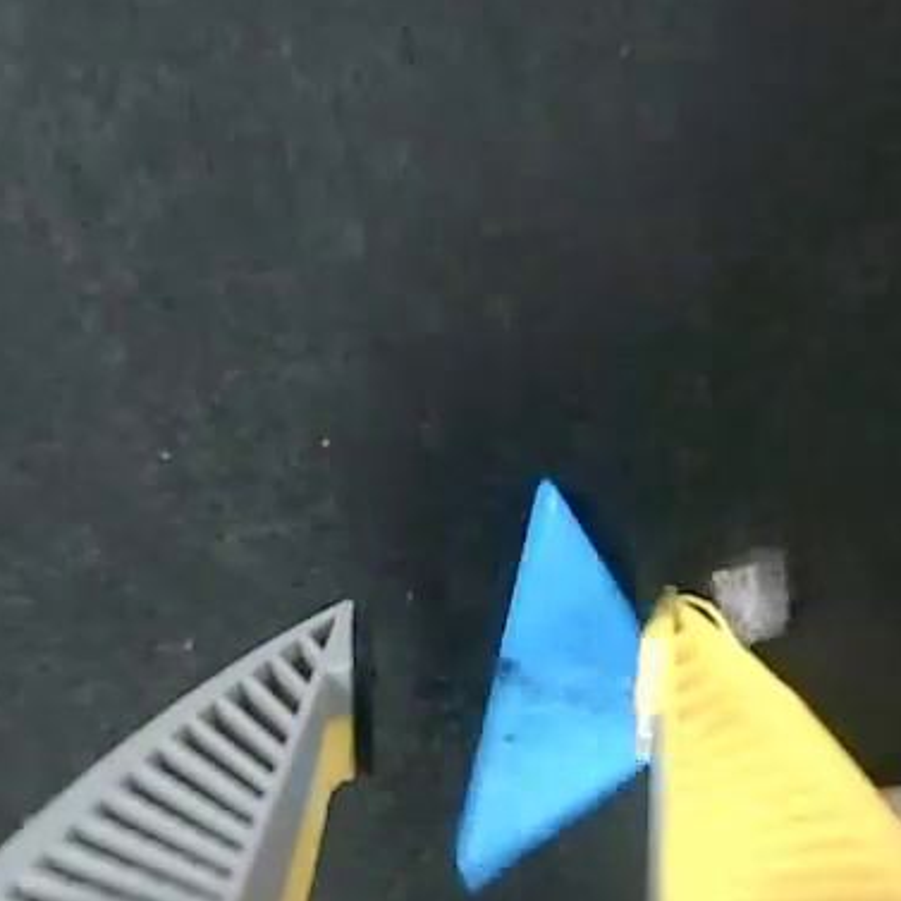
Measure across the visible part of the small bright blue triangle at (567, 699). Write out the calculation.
Actual size ≈ 1.6 cm
Edges: (493, 682), (633, 714)
Apparent size = sqrt((633 - 493)^2 + (714 - 682)^2) = 144 px
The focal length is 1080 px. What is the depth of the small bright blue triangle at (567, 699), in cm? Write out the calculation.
Distance = focal length * actual size / apparent size = 1080 * 1.6 / 144 = 12.0 cm
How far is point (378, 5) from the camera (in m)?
0.11
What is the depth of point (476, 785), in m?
0.12
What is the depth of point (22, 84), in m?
0.12
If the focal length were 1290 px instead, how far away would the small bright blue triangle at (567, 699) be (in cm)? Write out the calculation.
Distance = focal length * actual size / apparent size = 1290 * 1.6 / 144 = 14.3 cm
